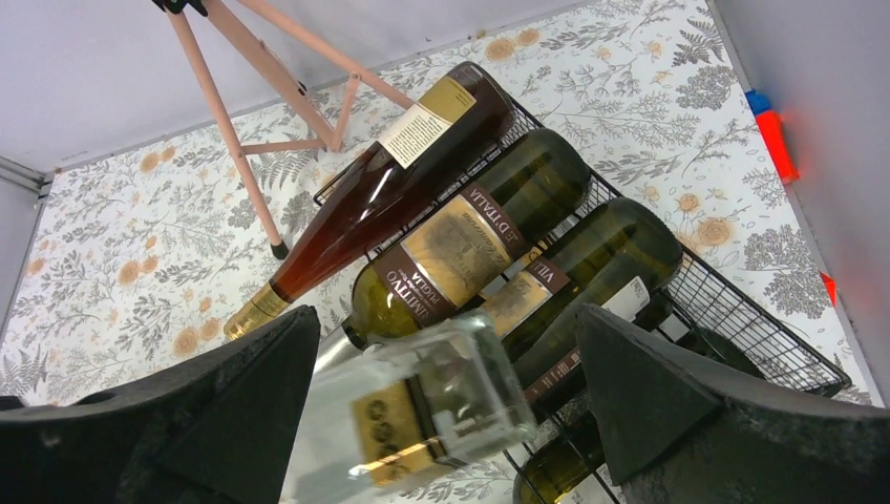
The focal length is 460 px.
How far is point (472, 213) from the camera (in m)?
0.332
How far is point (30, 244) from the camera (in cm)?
79.3
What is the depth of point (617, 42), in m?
0.560
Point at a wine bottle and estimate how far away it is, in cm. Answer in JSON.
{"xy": [449, 128], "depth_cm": 36.9}
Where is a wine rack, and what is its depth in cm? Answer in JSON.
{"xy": [712, 307], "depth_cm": 41.9}
